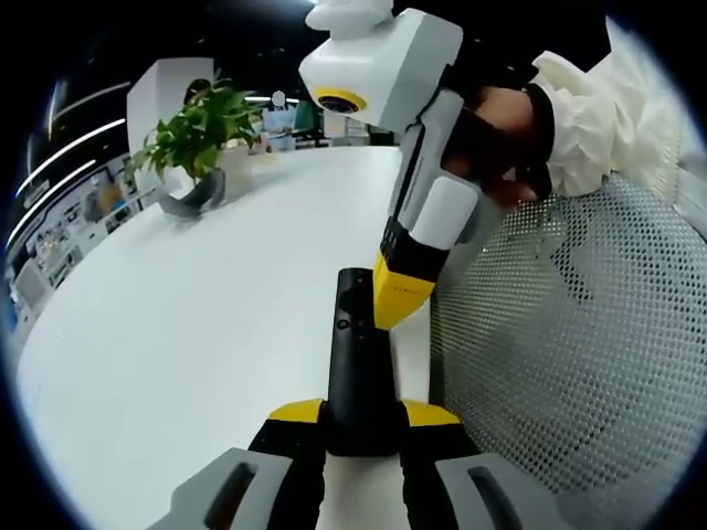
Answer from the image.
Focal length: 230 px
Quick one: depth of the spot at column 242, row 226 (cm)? Roughly 32.8 cm.
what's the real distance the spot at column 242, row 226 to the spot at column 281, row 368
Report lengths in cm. Close to 27.4 cm.
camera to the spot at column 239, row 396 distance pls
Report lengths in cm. Somewhere near 12.3 cm.
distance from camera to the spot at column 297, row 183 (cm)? The camera is 51.5 cm from the spot at column 297, row 183.
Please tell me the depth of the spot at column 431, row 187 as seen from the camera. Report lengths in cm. Estimated at 7.5 cm.
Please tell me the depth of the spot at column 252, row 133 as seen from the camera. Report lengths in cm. That's 49.8 cm.
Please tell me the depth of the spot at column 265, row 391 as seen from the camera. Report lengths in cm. That's 12.9 cm.
